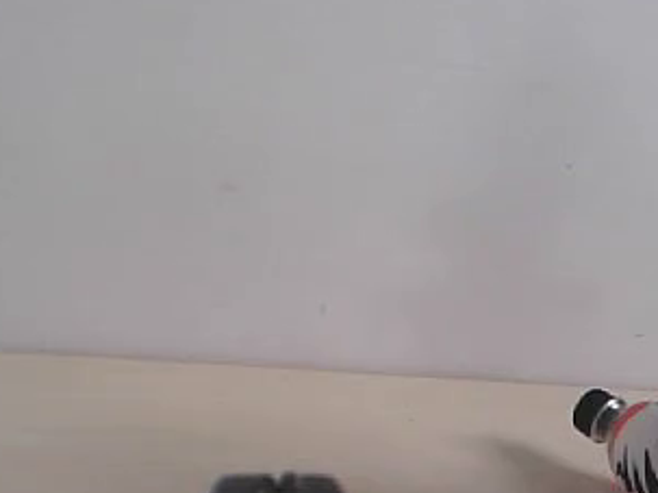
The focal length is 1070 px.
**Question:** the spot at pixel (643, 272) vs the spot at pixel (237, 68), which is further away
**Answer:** The spot at pixel (643, 272)

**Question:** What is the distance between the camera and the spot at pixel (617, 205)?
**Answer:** 75.5 cm

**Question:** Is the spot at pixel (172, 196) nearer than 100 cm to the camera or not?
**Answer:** Yep

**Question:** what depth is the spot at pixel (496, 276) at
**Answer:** 75.3 cm

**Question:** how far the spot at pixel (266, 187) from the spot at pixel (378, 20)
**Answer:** 12.4 cm

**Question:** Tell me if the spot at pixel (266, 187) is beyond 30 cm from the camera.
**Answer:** Yep

